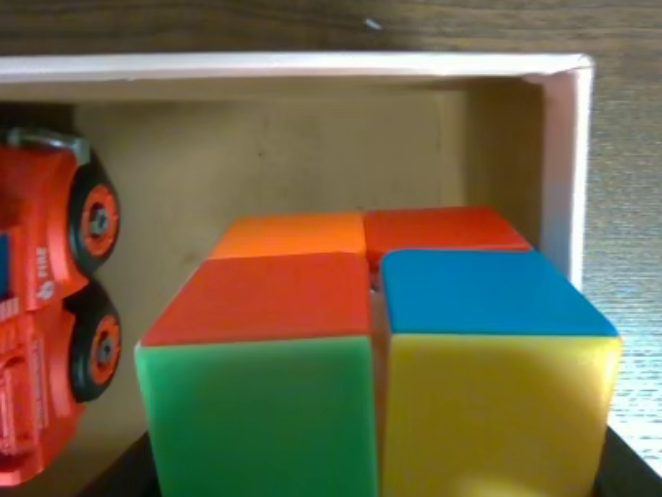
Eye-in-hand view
[request] How long would the small black wheel at column 93, row 218 be if I held it up to a ruler in meters?
[reply] 0.035 meters
[request] How much distance separates the camera from the small black wheel at column 93, row 218 in meters?
[reply] 0.168 meters
